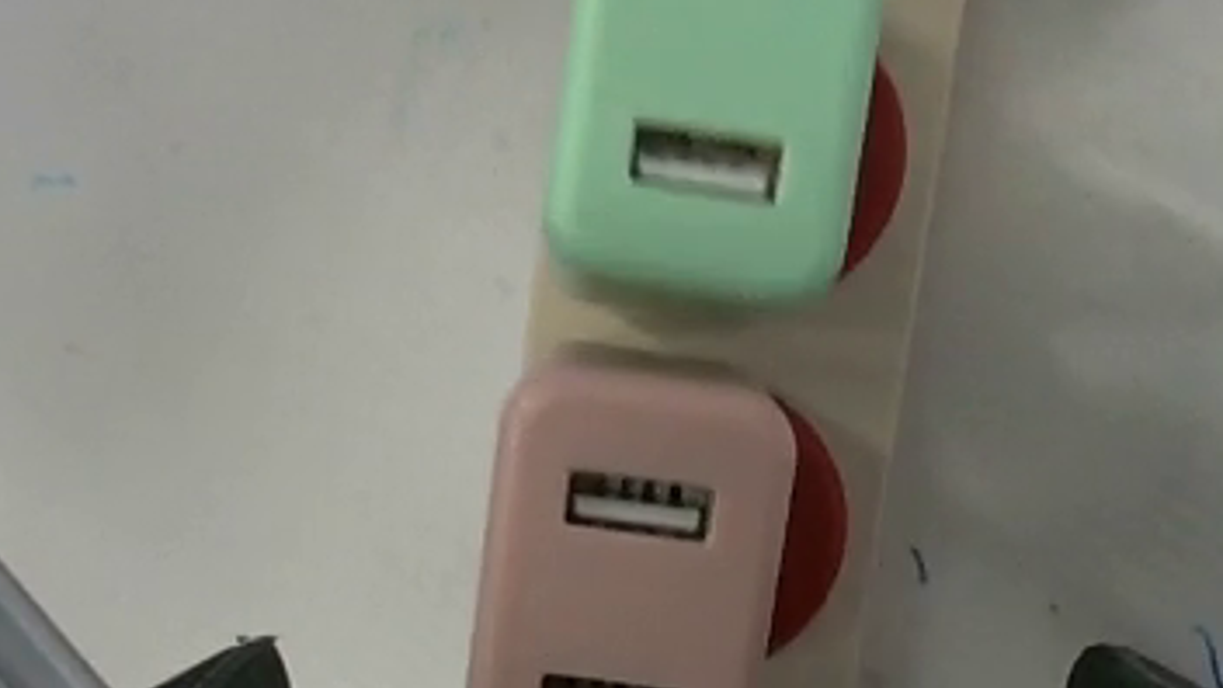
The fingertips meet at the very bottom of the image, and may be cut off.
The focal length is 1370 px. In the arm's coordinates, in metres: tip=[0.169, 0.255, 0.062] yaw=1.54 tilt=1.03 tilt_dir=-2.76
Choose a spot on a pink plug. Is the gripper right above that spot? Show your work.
Pink plug: at (627, 599)
Where the gripper would land: (675, 679)
Offset right in the image ≈ 0.009 m, ignoring height (the point only appears left of the landing spot because of the viewpoint)
Offset up in the image ≈ 0.009 m
Image right, in the arm's axes = (cos(yaw), sin(yaw)) = (cos(1.54), sin(1.54)) = (0.031, 1.000)
Image up, in the arm's axes = (-sin(yaw), cos(yaw)) = (-1.000, 0.031)
Move = offset right × image right + offset up × image up = 0.009 × (0.031, 1.000) + 0.009 × (-1.000, 0.031) = (-0.009, 0.009) m
Target = tip + move = (0.169, 0.255) + (-0.009, 0.009) = (0.160, 0.264) m
Length of the move = √((-0.009)² + 0.009²) = 0.013 m
Lined up (within 0.02 m)? 0.013 < 0.02, so yes
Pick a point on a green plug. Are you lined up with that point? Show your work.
Green plug: at (720, 1)
Where the gripper would land: (675, 679)
Offset right in the image ≈ 0.023 m
Offset up in the image ≈ 0.061 m
Image right, in the arm's axes = (cos(yaw), sin(yaw)) = (cos(1.54), sin(1.54)) = (0.031, 1.000)
Image up, in the arm's axes = (-sin(yaw), cos(yaw)) = (-1.000, 0.031)
Move = offset right × image right + offset up × image up = 0.023 × (0.031, 1.000) + 0.061 × (-1.000, 0.031) = (-0.060, 0.025) m
Target = tip + move = (0.169, 0.255) + (-0.060, 0.025) = (0.109, 0.280) m
Length of the move = √((-0.060)² + 0.025²) = 0.065 m
Lined up (within 0.02 m)? 0.065 ≥ 0.02, so no
